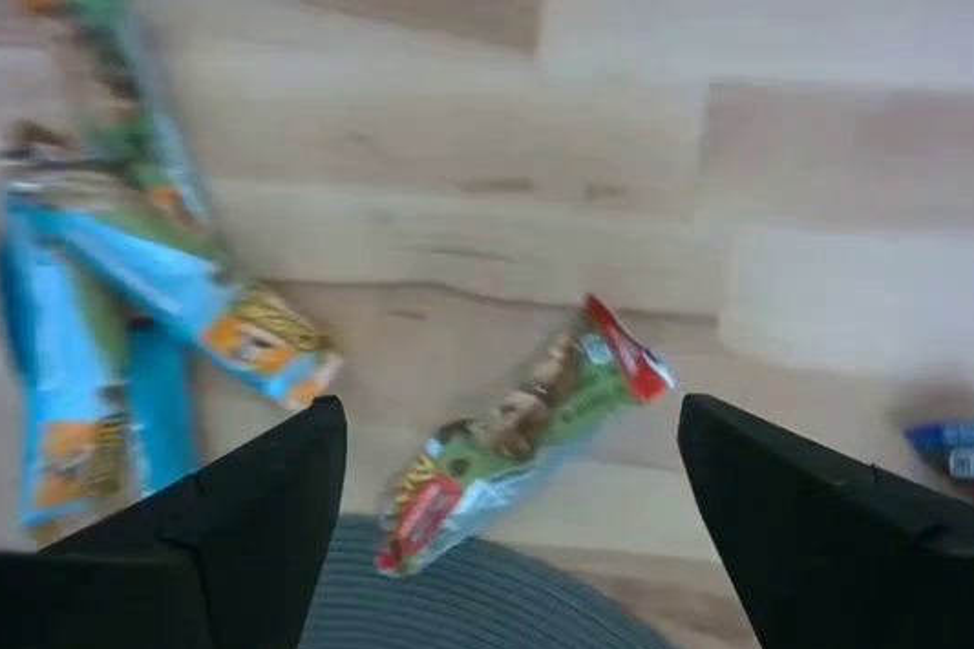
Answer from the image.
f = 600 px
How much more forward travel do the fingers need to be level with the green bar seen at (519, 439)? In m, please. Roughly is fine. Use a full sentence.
The fingertips would come level with the green bar seen at (519, 439) after a forward move of 0.07 m.
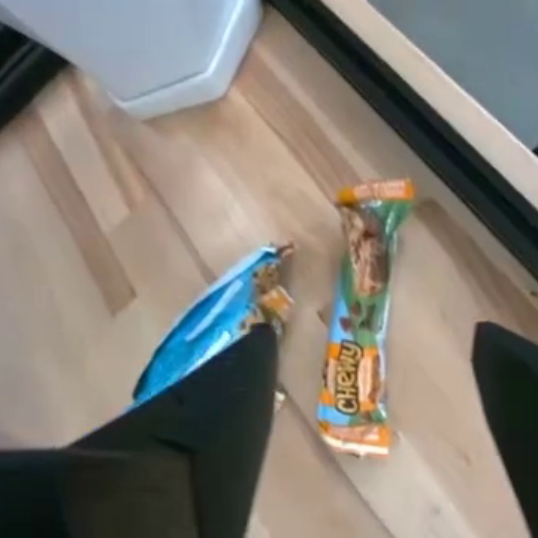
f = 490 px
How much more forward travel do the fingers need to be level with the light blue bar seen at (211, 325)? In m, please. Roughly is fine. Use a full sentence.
The fingertips would come level with the light blue bar seen at (211, 325) after a forward move of 0.13 m.
